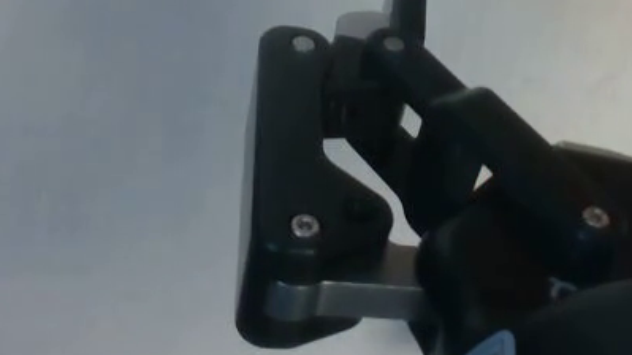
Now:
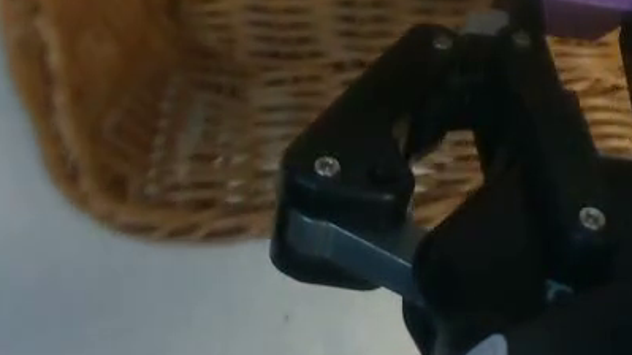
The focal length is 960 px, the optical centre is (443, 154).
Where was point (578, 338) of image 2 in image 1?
on the gripper
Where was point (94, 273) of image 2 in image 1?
out of view
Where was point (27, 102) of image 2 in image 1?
out of view
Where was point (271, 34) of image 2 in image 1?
out of view
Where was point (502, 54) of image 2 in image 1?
moved
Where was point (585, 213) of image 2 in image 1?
moved
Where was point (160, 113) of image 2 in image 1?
out of view
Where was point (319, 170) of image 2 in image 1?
moved
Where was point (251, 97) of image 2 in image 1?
out of view
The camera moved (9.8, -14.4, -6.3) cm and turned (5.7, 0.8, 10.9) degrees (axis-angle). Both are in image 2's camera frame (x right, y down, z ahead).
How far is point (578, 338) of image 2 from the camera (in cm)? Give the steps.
In image 1: it moves with the camera, so can't triangulate
Estimated depth ≈ 11.5 cm
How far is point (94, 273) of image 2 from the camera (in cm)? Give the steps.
In image 1: out of view, so can't triangulate
Estimated depth ≈ 34.4 cm
